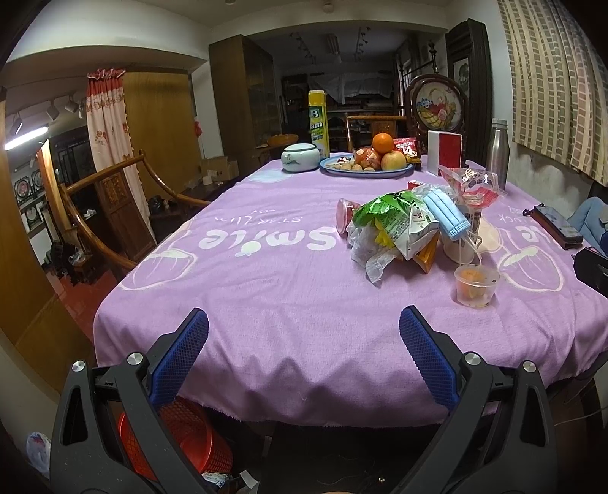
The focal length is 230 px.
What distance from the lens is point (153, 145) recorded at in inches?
65.51

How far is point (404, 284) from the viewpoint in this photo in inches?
9.78

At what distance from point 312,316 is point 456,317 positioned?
150 mm

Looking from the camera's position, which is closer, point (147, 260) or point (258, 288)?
point (258, 288)

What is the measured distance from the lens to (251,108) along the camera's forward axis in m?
2.220

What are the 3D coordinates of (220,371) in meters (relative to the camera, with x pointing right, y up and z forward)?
(-0.073, -0.112, 0.172)

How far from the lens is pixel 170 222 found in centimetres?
164.6

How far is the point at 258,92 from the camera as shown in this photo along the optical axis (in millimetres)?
2371

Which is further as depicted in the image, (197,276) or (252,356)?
(197,276)

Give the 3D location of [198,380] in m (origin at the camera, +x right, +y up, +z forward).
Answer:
(-0.099, -0.129, 0.177)

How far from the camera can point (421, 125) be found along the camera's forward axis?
0.659 metres

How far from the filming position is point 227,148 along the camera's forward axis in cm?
240.8

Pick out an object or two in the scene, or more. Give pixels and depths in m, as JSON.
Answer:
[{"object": "blue face mask", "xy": [447, 213], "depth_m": 0.237}, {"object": "purple cloth", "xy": [265, 274], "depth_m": 0.291}]

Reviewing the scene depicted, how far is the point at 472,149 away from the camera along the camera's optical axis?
150.9cm

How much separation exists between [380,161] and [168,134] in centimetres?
214.7

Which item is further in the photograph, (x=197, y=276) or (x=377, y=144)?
(x=377, y=144)

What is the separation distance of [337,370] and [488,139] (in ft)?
6.905

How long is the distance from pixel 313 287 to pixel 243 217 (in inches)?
10.11
